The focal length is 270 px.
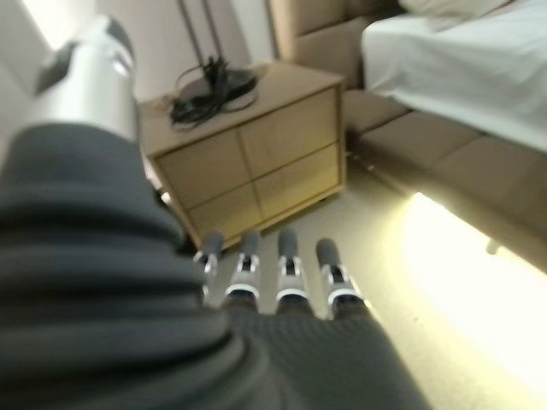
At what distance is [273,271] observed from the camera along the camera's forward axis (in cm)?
64.7

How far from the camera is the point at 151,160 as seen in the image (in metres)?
0.50

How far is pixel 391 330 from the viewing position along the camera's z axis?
0.50 m

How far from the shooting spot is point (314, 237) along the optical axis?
27.27 inches

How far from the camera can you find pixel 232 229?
2.141ft

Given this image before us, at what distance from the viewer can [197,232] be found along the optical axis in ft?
2.01

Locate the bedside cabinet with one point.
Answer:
[255, 154]
